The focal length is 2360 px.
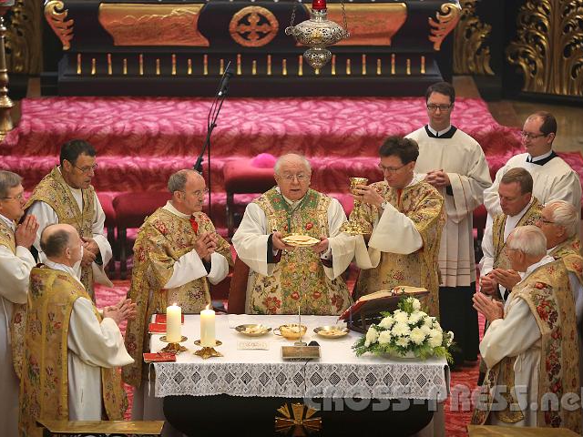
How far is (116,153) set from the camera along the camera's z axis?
23586 mm

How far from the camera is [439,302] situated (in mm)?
16239

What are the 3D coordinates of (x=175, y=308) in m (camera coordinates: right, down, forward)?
(-0.61, 0.47, 12.45)

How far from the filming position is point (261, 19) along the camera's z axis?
25561 mm

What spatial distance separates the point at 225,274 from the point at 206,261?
29 centimetres

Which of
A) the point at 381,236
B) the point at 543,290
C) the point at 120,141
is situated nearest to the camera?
the point at 543,290

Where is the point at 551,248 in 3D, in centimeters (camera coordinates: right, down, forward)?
(144, 16, 1301)

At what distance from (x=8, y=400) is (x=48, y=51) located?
15.2m

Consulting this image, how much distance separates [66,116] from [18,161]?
1.45 metres

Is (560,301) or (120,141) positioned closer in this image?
(560,301)

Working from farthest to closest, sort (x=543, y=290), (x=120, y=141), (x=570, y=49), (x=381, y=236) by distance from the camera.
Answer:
(x=570, y=49)
(x=120, y=141)
(x=381, y=236)
(x=543, y=290)

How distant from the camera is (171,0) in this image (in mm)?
25760

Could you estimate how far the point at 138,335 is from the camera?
45.2 ft

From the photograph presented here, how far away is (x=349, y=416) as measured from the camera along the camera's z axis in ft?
40.4

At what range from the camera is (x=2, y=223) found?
13.0m

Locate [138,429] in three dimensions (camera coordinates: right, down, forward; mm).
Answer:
(-726, 1003, 11200)

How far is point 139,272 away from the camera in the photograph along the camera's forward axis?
13738 mm

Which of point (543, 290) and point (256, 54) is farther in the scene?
point (256, 54)

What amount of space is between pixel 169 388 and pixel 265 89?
14210 mm

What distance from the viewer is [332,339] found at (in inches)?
507

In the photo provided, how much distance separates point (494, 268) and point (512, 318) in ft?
7.96

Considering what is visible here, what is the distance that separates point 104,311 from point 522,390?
86.8 inches

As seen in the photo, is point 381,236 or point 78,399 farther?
point 381,236
